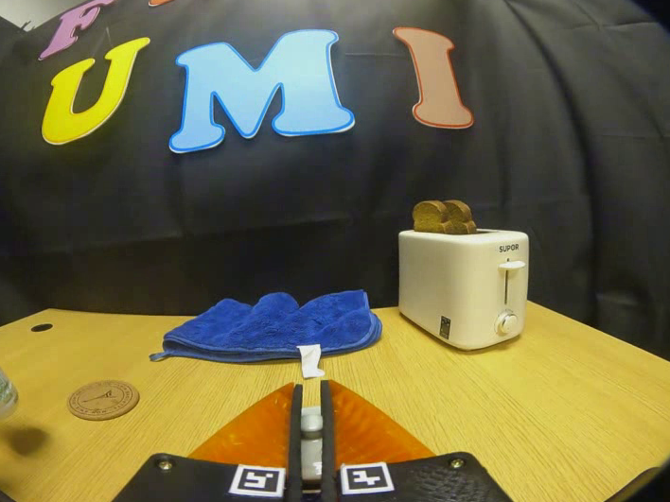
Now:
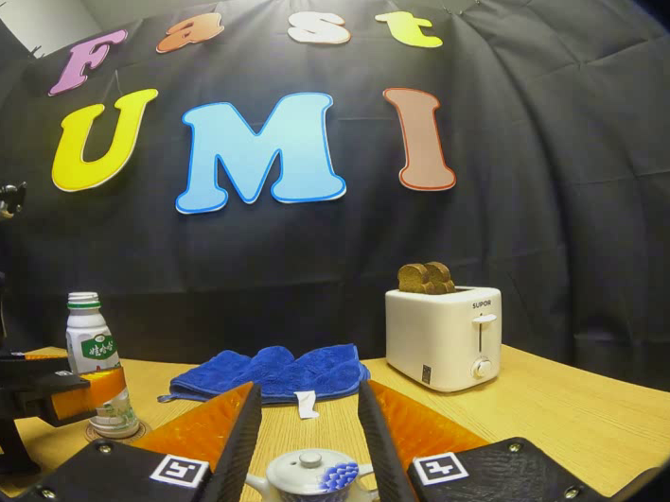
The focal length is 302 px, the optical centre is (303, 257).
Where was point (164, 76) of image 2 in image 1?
[156, 25]
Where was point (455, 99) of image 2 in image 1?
[470, 43]
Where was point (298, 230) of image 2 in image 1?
[302, 165]
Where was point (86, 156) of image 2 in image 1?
[76, 108]
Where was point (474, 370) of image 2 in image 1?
[498, 325]
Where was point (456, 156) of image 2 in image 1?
[473, 97]
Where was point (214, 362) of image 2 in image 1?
[212, 313]
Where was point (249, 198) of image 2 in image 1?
[248, 132]
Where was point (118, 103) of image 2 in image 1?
[109, 55]
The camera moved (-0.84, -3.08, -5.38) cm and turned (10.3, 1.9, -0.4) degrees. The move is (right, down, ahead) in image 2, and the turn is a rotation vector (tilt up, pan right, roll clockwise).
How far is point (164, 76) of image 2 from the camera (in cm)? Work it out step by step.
Same point in image 1: (156, 25)
Lens distortion: too large to triangulate
Depth by eye ≈ 67.5 cm
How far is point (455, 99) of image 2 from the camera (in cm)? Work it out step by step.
Same point in image 1: (470, 43)
Lens distortion: too large to triangulate
Depth by eye ≈ 73.8 cm
